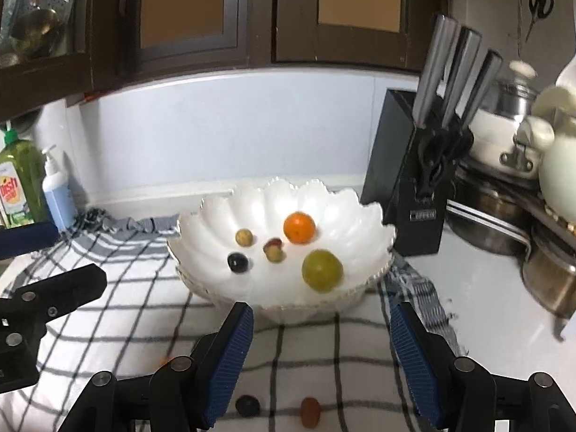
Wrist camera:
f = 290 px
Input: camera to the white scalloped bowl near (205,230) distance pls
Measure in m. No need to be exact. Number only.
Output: 0.40
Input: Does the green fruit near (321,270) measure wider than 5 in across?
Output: no
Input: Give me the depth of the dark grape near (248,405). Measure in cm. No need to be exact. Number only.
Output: 21
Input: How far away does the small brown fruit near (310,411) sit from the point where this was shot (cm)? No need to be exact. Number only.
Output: 21
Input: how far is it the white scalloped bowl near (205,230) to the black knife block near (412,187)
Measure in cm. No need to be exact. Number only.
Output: 30
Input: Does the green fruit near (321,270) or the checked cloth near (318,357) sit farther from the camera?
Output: green fruit
